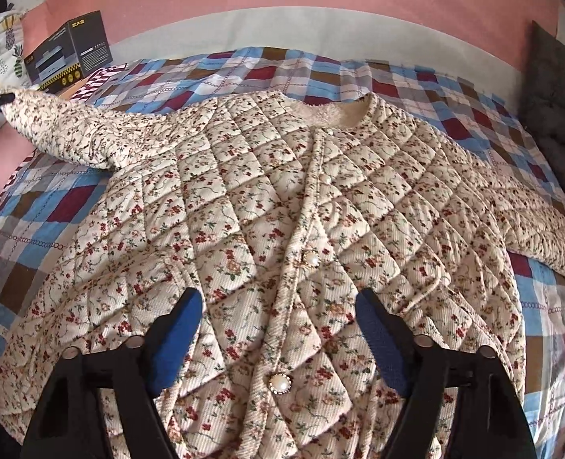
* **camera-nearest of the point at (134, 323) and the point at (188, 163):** The point at (134, 323).
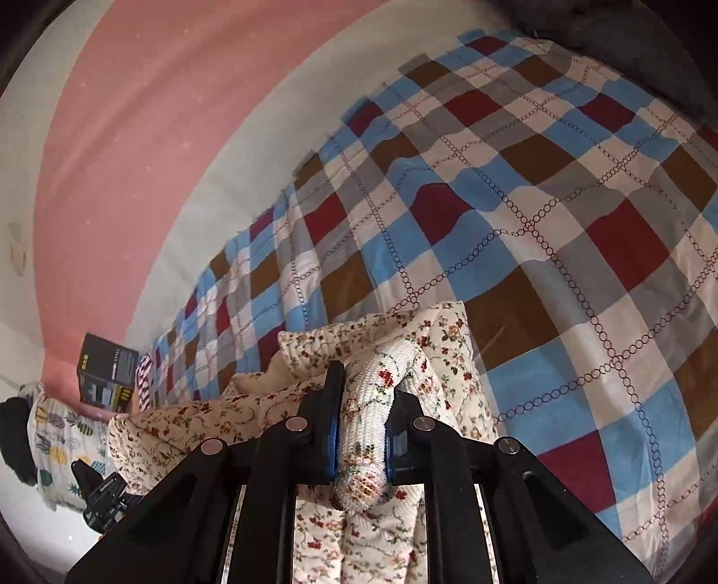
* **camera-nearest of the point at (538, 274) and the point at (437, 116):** The point at (538, 274).
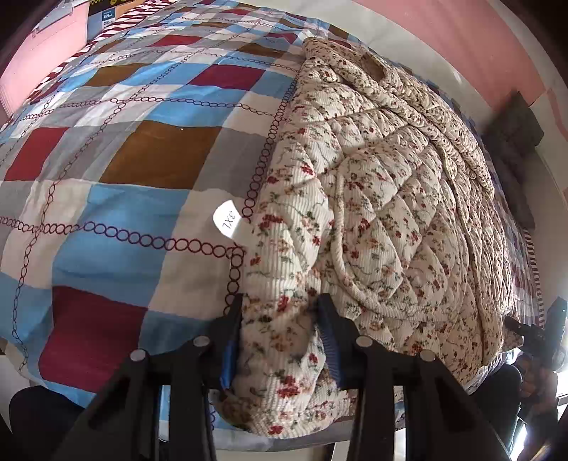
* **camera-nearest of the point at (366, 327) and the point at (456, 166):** The point at (366, 327).
